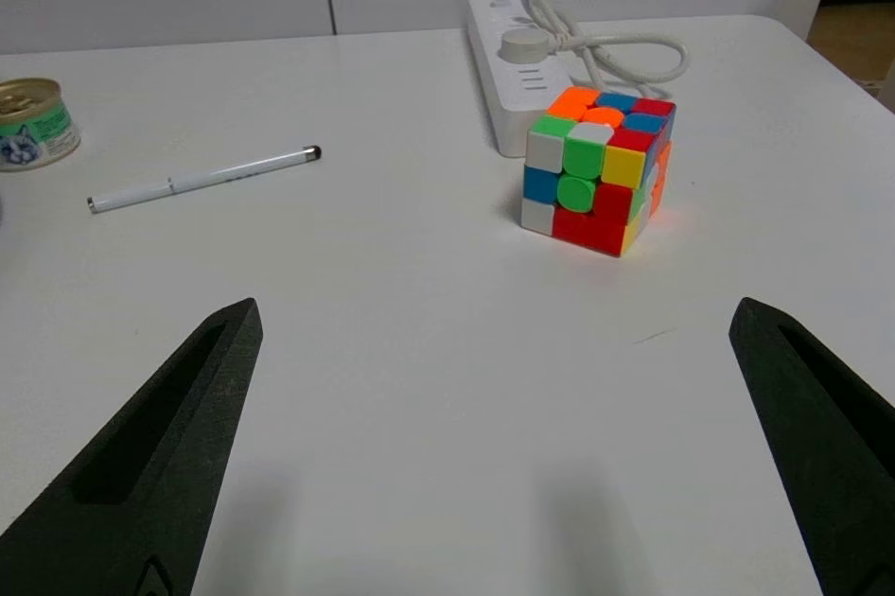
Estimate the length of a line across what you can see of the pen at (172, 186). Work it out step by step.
Physical span ≈ 14.1 cm
Opposite edges: (88, 206), (320, 152)
Apparent span = √((320 - 88)² + (206 - 152)²) = 238 px
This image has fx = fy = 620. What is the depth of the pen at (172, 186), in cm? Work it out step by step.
Depth = focal length × physical span / apparent span = 620 × 14.1 / 238 = 36.7 cm
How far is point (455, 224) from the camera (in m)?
0.34
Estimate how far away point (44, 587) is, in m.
0.07
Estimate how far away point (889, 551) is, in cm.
7.7
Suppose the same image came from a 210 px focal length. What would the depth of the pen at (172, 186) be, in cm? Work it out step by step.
Depth = focal length × physical span / apparent span = 210 × 14.1 / 238 = 12.4 cm
